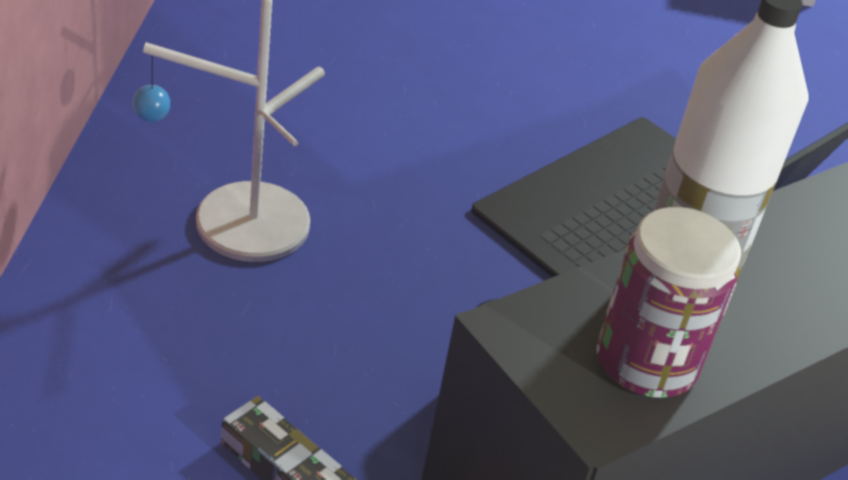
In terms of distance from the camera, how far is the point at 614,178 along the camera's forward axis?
67.32 inches

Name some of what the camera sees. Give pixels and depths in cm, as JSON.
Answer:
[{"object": "ball", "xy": [151, 103], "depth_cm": 145.4}, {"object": "bottle", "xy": [739, 125], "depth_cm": 105.4}]

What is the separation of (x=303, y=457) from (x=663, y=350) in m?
0.383

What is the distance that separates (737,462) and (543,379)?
0.227 meters

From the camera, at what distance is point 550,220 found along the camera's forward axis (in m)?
1.633

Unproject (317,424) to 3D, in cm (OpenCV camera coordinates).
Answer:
(-10.7, 18.5, 137.0)

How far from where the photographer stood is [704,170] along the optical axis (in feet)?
3.585

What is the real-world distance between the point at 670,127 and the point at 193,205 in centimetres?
65.3

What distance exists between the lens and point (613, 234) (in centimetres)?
162.8

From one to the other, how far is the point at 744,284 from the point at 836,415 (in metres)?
0.170

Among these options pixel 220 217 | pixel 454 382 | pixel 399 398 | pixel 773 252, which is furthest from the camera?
pixel 220 217

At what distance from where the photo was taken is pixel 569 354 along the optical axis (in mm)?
1158

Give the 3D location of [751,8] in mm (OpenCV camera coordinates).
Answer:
(500, -353, 2085)

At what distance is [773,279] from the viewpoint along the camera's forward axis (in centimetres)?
126.4

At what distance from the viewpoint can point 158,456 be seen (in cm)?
131.5

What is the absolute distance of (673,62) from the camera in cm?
194.6

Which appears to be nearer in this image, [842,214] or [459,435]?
[459,435]

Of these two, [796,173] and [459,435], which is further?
[796,173]
